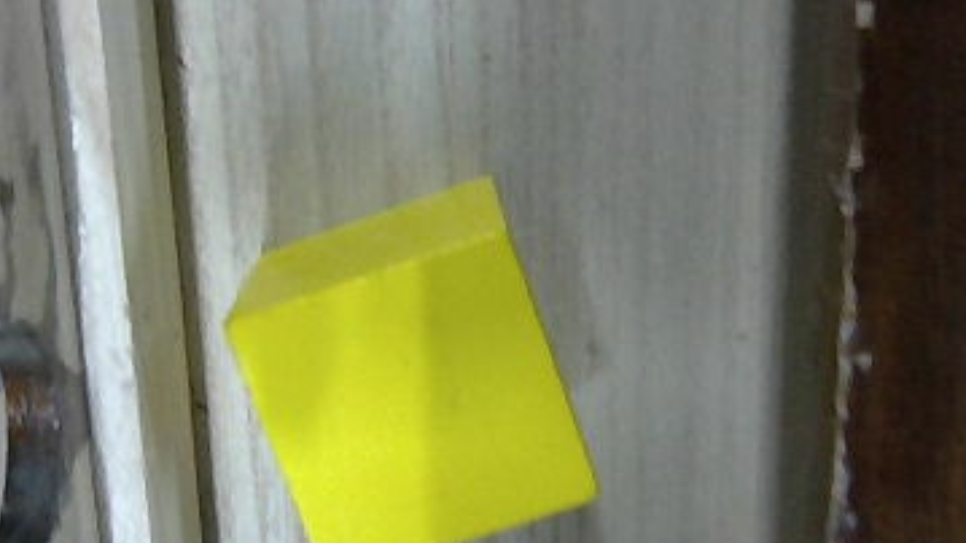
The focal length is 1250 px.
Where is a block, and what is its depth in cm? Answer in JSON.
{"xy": [386, 334], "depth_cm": 20.2}
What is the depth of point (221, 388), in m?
0.255
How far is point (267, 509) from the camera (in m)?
0.261
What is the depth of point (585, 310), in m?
0.253
